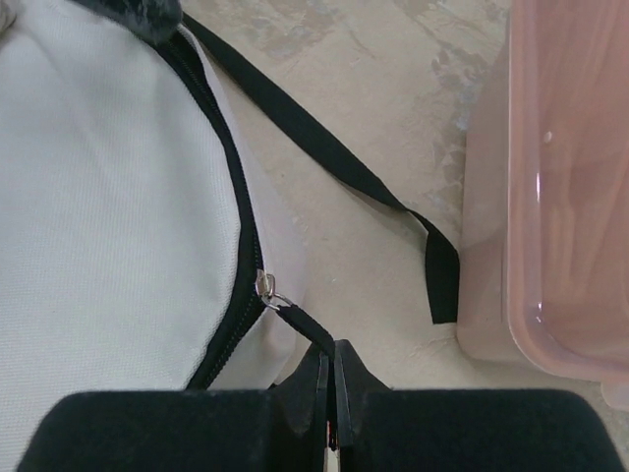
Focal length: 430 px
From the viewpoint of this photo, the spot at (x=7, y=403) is 5.4 inches away.
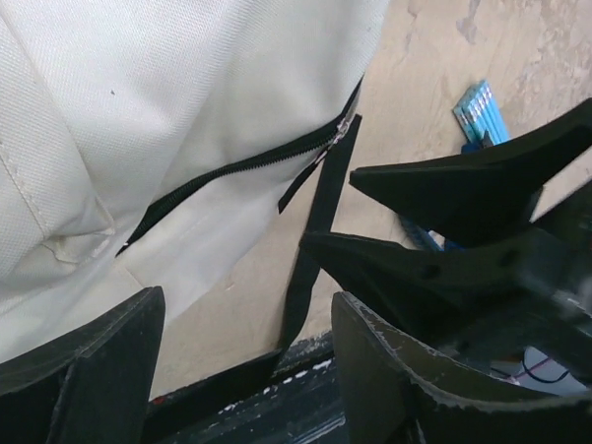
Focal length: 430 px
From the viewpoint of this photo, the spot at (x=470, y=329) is 6.4 inches away.
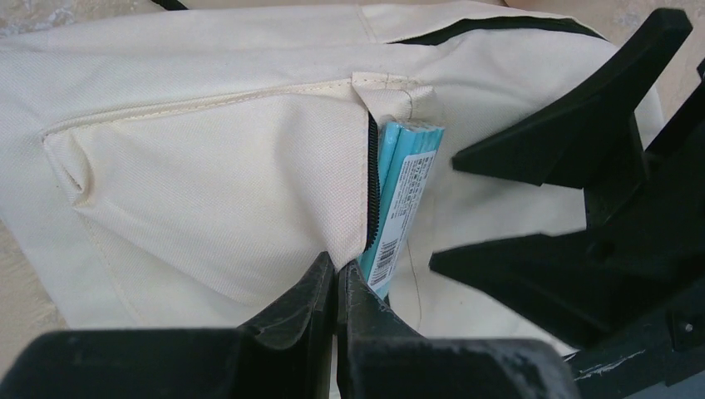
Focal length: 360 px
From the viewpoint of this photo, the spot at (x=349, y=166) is 5.6 inches away.
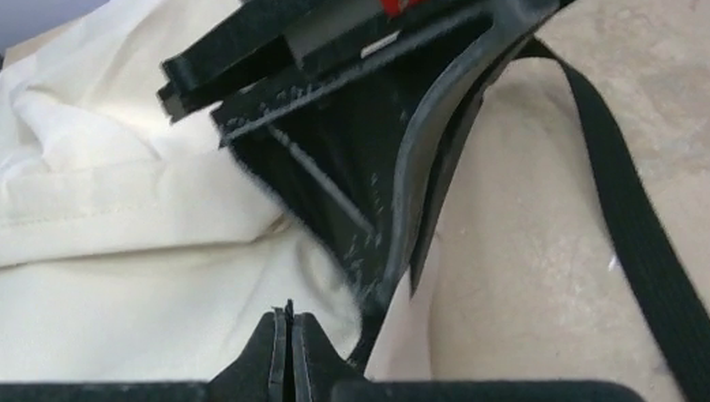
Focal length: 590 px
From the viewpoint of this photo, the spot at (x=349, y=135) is 6.5 inches away.
